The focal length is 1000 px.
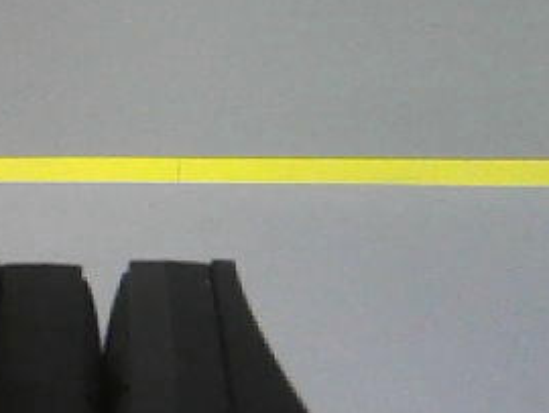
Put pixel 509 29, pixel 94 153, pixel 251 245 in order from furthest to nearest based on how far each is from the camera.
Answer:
pixel 509 29, pixel 94 153, pixel 251 245

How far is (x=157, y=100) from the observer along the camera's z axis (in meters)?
1.591

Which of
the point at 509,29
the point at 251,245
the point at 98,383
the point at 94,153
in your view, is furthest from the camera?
the point at 509,29

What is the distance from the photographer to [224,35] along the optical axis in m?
1.729

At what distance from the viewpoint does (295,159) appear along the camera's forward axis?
1.498m

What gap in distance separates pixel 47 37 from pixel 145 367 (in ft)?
5.551

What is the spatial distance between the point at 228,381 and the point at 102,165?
1.397 m

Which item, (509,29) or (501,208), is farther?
(509,29)

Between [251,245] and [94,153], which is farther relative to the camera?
[94,153]

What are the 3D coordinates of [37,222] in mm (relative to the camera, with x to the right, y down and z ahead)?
(-326, 26, 1377)

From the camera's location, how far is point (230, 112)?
5.166 ft

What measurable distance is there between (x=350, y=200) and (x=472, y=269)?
184mm

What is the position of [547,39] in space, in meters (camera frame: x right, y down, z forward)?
(0.447, -0.280, 1.747)

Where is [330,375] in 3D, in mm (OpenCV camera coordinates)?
(60, 192, 1221)

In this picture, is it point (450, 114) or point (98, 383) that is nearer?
point (98, 383)

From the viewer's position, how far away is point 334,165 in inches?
58.78

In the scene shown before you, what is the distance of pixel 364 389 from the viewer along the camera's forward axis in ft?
3.978

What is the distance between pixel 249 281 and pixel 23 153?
0.423 meters

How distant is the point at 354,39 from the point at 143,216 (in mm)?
553

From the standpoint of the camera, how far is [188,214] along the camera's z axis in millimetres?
1401

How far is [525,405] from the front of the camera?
120.9 centimetres

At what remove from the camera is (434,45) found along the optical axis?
1724 millimetres

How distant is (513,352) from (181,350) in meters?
1.204
